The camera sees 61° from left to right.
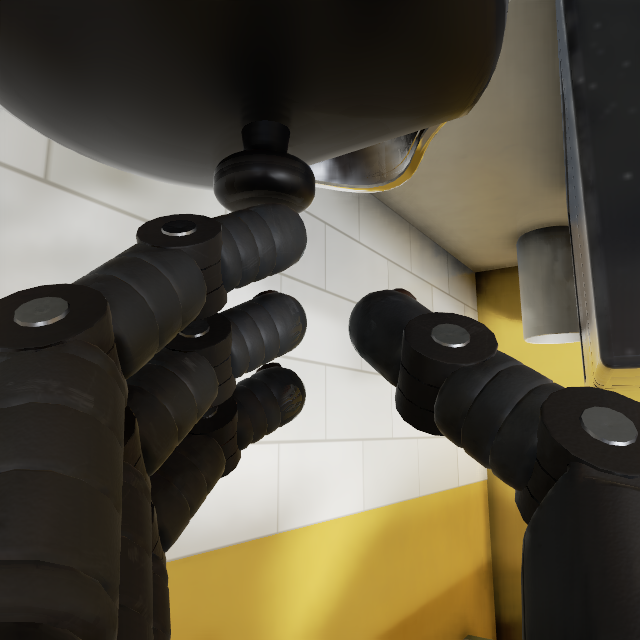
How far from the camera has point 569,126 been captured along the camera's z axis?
316 millimetres

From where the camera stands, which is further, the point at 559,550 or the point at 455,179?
the point at 455,179

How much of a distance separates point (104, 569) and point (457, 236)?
835mm

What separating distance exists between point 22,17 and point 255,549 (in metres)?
0.413

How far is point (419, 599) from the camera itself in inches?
26.55

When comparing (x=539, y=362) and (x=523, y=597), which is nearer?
(x=523, y=597)

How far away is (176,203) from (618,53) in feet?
0.953

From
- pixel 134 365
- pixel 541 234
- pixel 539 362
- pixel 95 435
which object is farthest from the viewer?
pixel 539 362

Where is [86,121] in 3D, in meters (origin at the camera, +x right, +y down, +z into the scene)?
(-0.055, -0.047, 0.128)

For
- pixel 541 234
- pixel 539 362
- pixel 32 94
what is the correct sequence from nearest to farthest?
pixel 32 94
pixel 541 234
pixel 539 362

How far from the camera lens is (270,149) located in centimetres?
12.4

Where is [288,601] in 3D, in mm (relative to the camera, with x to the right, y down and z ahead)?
(-27, 240, 461)

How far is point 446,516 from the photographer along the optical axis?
2.554 feet

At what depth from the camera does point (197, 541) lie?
38.2 centimetres

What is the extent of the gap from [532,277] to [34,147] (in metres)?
0.684

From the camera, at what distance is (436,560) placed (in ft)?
2.400

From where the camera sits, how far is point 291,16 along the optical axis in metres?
0.095

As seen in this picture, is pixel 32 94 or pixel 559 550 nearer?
pixel 559 550

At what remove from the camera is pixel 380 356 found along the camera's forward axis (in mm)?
120

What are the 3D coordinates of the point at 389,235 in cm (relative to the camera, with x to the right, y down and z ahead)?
(9.2, -11.2, 71.6)

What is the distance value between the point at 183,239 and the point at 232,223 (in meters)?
0.012

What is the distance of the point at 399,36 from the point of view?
101 mm
